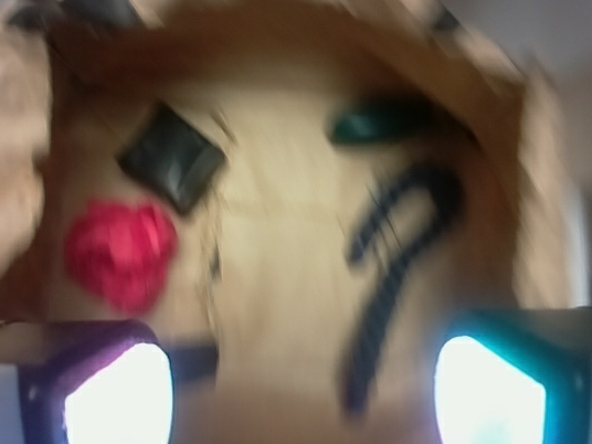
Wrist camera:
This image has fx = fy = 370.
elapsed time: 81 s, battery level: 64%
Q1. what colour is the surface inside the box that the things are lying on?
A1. light brown

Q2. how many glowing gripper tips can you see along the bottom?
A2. there are two glowing gripper tips.

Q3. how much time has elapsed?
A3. 81 seconds have elapsed.

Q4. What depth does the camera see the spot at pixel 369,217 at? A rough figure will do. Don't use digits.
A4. twenty-four centimetres

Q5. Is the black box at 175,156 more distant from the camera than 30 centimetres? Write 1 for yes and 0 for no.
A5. 0

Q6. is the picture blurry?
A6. yes, it's blurry

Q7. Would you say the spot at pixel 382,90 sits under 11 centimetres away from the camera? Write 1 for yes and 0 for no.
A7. 0

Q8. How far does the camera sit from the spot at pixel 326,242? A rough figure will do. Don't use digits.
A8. twenty-four centimetres

